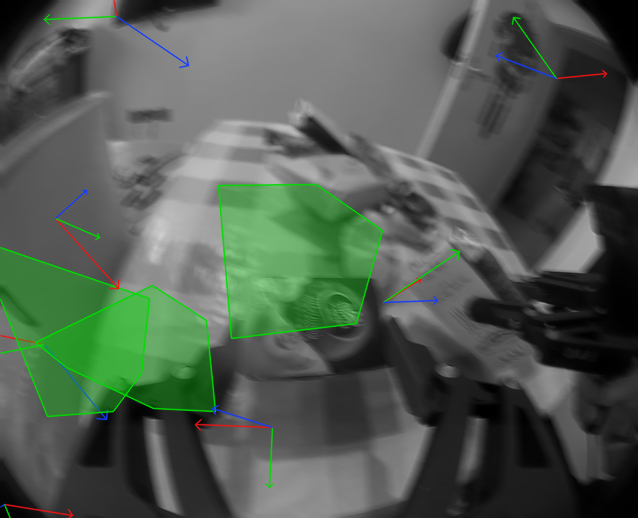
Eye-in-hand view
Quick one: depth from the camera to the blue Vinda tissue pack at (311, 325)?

10.2 cm

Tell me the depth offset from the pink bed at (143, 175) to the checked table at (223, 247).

-20.9 cm

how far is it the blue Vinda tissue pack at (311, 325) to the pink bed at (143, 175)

52.7 cm

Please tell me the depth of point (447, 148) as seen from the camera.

104.4 cm

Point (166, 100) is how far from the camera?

106.0 cm

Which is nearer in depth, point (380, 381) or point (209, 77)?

point (380, 381)

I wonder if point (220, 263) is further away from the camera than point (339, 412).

yes

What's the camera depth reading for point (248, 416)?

12.0 cm

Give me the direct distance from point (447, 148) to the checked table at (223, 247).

127.6 cm

